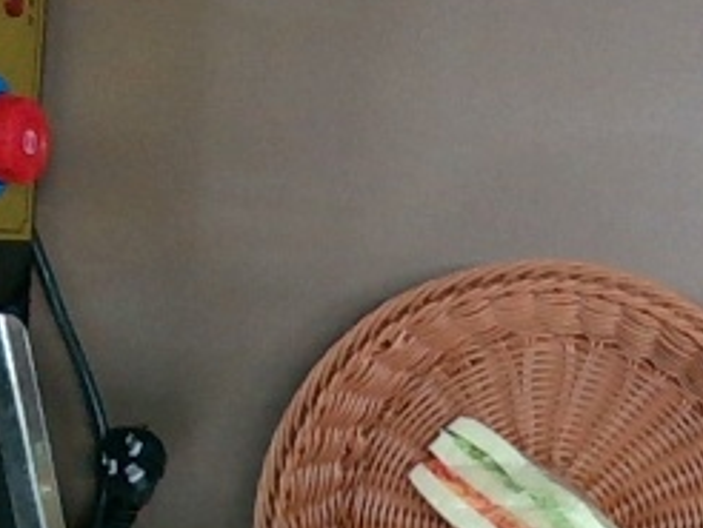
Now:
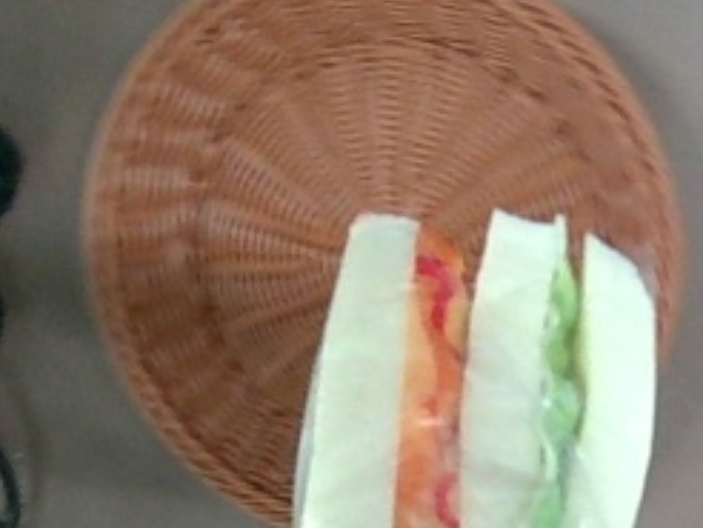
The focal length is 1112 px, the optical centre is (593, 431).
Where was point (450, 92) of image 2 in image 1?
[593, 381]
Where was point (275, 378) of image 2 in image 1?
out of view
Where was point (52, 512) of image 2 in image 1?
out of view
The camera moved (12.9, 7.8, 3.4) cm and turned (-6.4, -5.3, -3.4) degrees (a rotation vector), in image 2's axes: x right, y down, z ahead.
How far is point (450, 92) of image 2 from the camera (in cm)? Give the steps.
Same point in image 1: (593, 381)
Lens distortion: small
Corrected for the turn = (593, 381) rotated by (6.4, 5.3, 3.4) degrees = (704, 258)
Shift in x = 704 - 450 = 254 px
Pixels from centre = 704 - 593 = 111 px
Depth = (focal length * move right - pixels from centre * move ahead) / shift = (1112 * 12.9 - 111 * 3.4) / 254 = (14344.8 - 377.4) / 254 = 13967.4 / 254 = 55.0 cm
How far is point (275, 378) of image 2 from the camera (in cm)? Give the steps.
Same point in image 1: out of view, so can't triangulate
Depth ~ 59.8 cm
